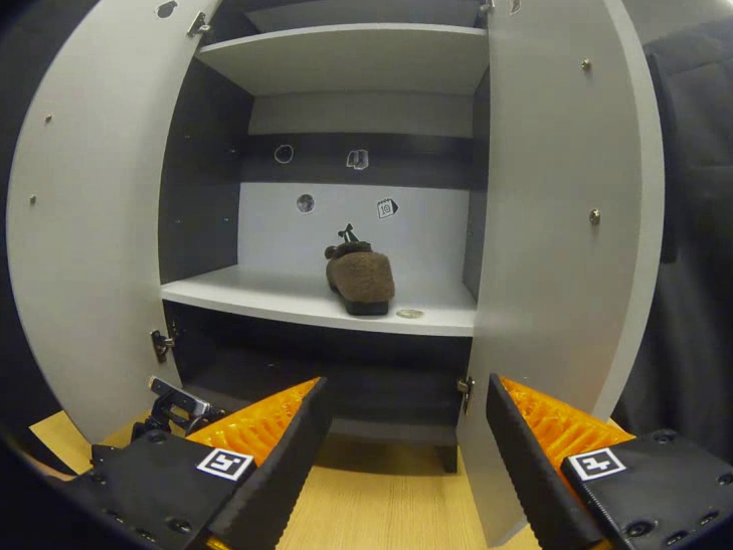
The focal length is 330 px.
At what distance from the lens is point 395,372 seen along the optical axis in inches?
23.54

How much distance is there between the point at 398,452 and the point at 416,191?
0.563 meters

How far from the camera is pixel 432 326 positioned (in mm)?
376

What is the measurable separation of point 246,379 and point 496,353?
0.448 meters

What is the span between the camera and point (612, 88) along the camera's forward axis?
9.2 centimetres

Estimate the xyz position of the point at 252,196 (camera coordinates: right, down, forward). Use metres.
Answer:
(-0.255, -0.188, 0.658)

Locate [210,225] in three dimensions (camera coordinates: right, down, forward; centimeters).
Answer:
(-30.8, -10.1, 57.1)

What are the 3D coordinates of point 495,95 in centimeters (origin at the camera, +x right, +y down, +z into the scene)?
(14.4, -23.6, 29.5)

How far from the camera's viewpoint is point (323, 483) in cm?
40.7

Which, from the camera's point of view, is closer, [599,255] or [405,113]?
[599,255]

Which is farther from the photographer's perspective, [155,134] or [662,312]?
[662,312]

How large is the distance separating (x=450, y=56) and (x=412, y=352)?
0.628 m

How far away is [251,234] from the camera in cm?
67.9

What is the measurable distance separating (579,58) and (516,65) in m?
0.134

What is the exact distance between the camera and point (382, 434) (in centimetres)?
40.4

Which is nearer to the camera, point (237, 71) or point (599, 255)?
point (599, 255)

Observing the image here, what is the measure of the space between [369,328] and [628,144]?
359 mm

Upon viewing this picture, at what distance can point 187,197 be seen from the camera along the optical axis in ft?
1.572

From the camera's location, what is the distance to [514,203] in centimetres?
24.9

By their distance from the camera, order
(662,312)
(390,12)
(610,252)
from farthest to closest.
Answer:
1. (662,312)
2. (390,12)
3. (610,252)

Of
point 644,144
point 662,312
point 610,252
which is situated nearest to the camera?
point 644,144

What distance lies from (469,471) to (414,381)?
0.862ft

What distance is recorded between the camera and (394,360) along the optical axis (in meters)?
0.648
